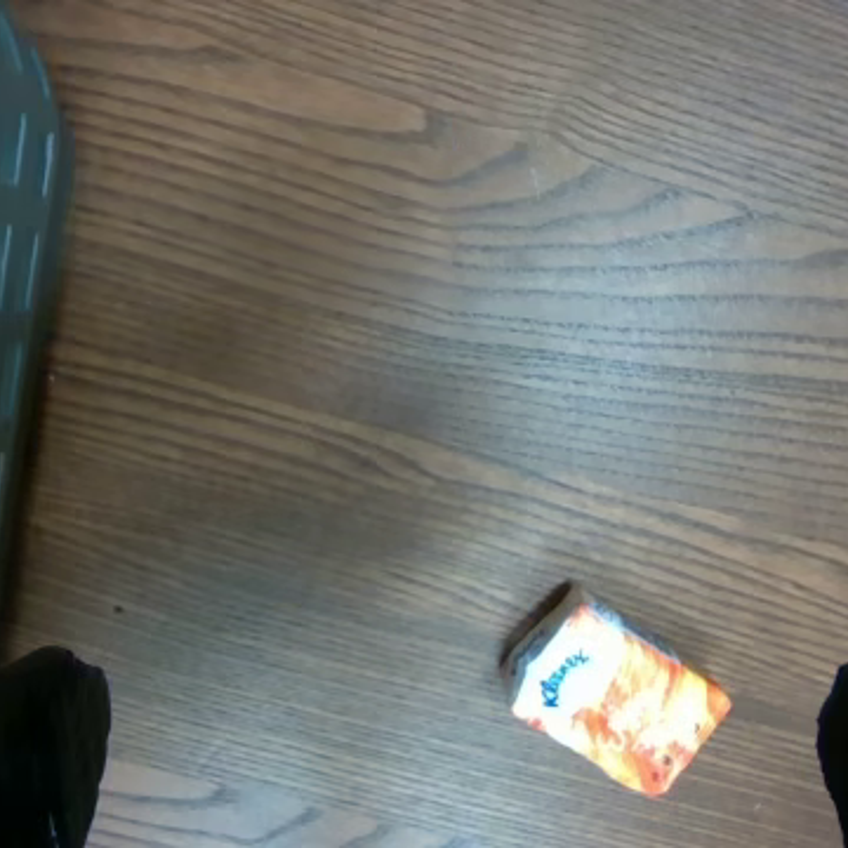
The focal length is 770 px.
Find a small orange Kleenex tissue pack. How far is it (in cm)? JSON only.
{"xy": [606, 693], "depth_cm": 29.4}
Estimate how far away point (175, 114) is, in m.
0.286
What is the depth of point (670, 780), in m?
0.299
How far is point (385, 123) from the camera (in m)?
0.291
